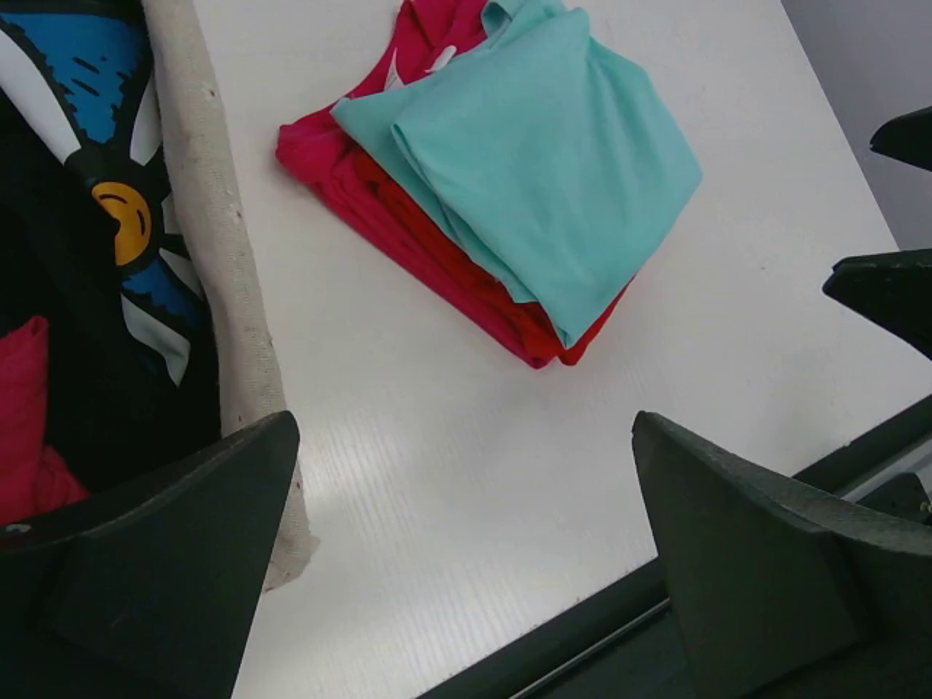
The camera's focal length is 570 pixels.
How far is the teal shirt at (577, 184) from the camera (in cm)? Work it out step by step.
Actual span ≈ 18.9 cm
Opposite edges: (453, 61), (649, 256)
Apparent span = sqrt((649 - 453)^2 + (256 - 61)^2) = 276 px
Distance from the camera = focal length * actual span / apparent span = 570 * 18.9 / 276 = 39.0 cm
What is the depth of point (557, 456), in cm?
41.5
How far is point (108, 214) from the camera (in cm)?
25.1
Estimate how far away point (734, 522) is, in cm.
9.3
